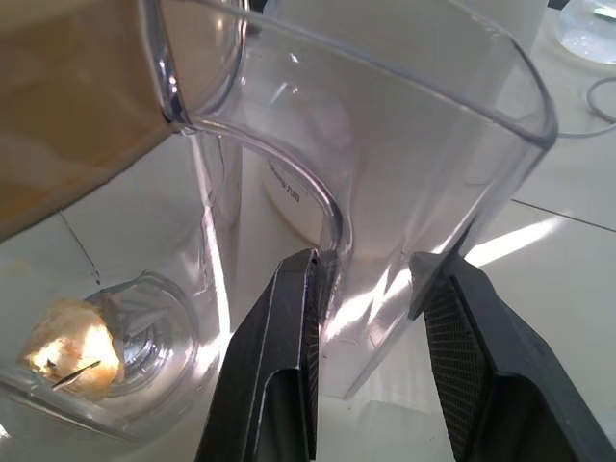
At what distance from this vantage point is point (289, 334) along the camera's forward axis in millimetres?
65

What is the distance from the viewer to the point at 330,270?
84mm

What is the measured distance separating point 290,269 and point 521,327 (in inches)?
1.76

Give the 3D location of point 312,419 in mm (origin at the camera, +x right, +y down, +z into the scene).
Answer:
(1, 33, 67)

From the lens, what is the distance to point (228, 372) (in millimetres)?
61

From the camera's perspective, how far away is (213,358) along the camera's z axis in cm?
15.4

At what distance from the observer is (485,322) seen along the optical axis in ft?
0.221

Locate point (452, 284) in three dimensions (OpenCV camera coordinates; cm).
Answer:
(3.0, 1.1, 7.5)

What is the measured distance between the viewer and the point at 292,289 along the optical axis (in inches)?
2.94

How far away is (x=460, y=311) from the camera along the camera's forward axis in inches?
2.75

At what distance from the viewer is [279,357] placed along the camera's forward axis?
2.43 inches

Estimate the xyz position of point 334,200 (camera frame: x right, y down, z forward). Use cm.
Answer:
(0.7, -0.7, 8.9)

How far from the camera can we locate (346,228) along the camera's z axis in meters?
0.087
